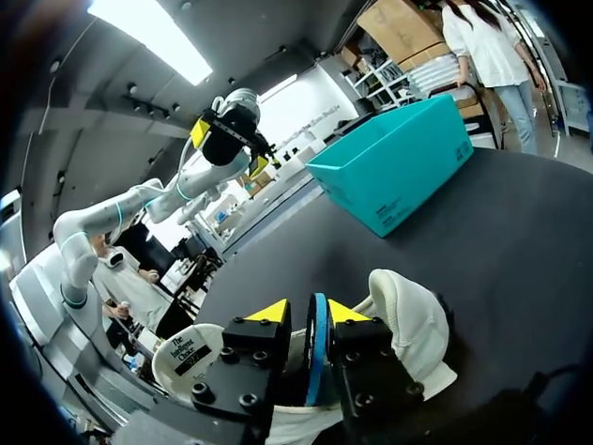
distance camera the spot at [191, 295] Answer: It's about 428.0 cm away.
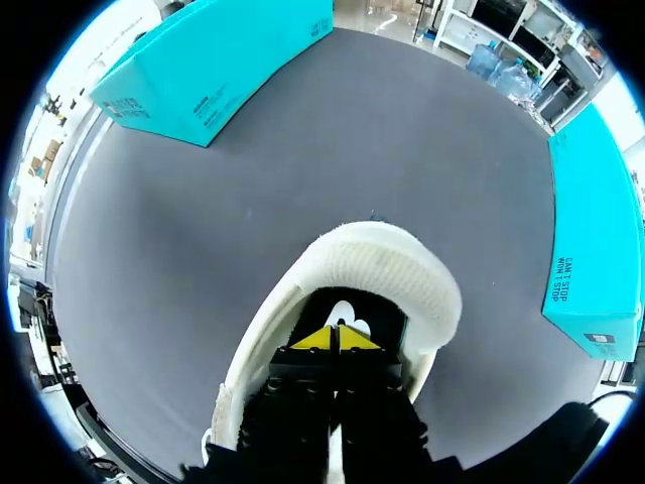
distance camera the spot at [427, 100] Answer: It's about 18.5 cm away.
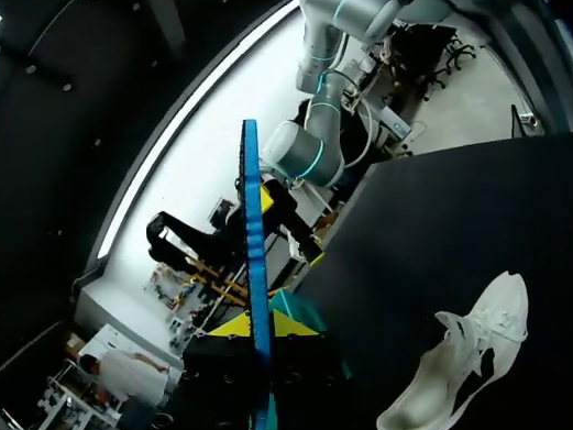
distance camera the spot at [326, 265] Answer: It's about 87.0 cm away.
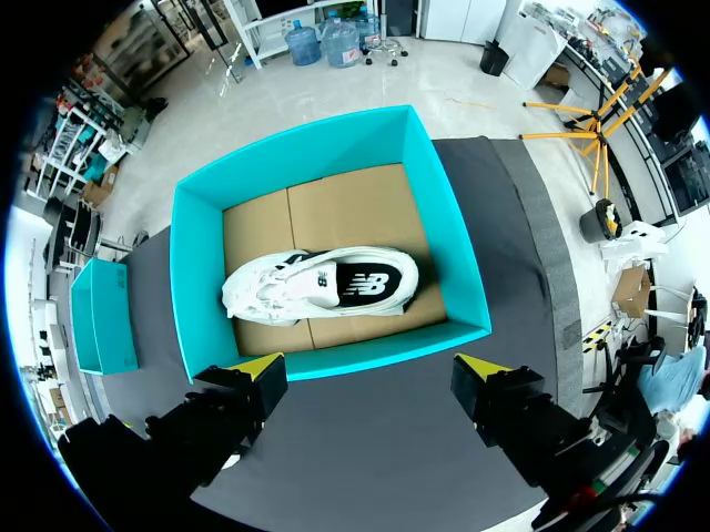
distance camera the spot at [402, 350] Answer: It's about 22.6 cm away.
